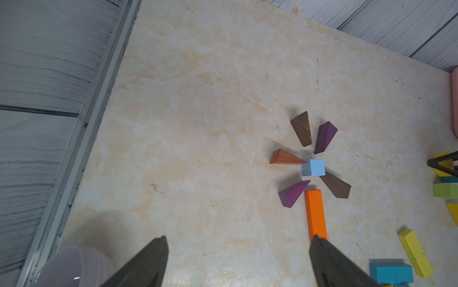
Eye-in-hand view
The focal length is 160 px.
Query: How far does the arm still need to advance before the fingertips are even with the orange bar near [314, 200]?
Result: 17.3 centimetres
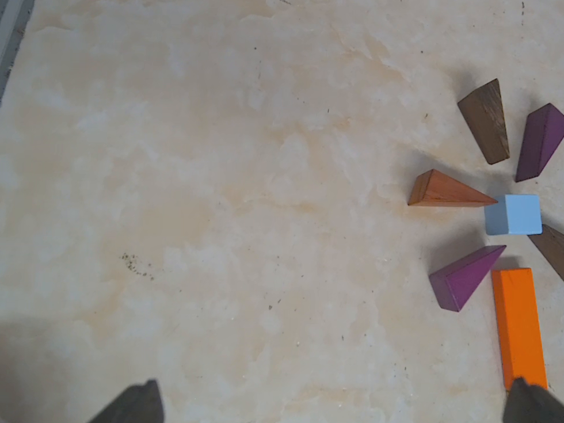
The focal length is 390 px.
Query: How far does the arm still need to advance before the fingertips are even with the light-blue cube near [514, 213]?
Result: 19.6 centimetres
